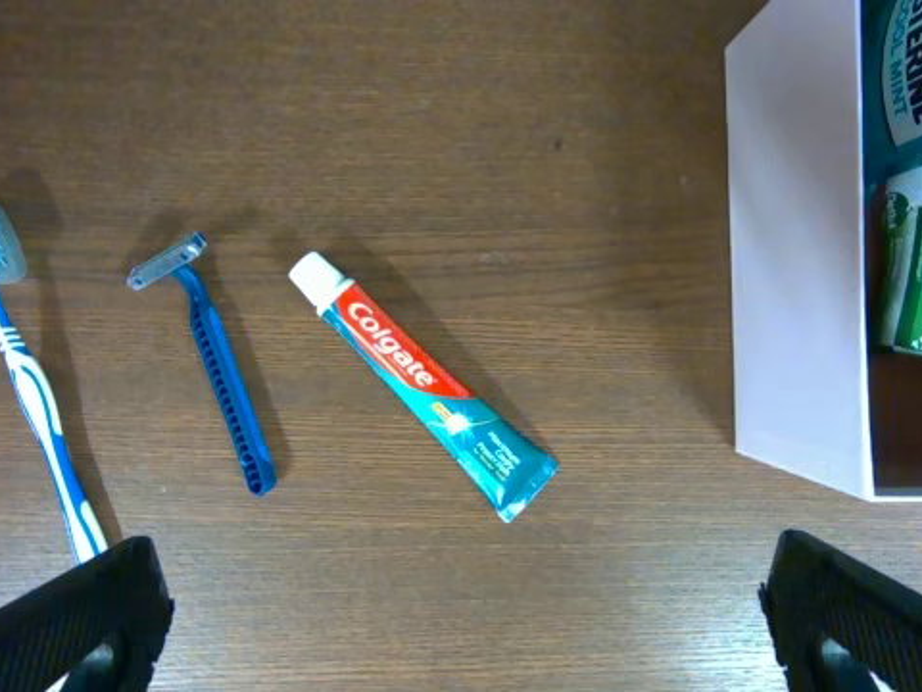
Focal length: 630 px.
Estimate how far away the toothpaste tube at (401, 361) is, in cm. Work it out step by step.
Actual span: about 14.4 cm
Opposite edges: (300, 260), (535, 495)
Span in pixels = sqrt((535 - 300)^2 + (495 - 260)^2) = 332 px
Depth = focal length * actual span / span in pixels = 630 * 14.4 / 332 = 27.3 cm
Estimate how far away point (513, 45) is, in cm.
28.5
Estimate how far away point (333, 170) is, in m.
0.281
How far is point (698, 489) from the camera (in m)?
0.288
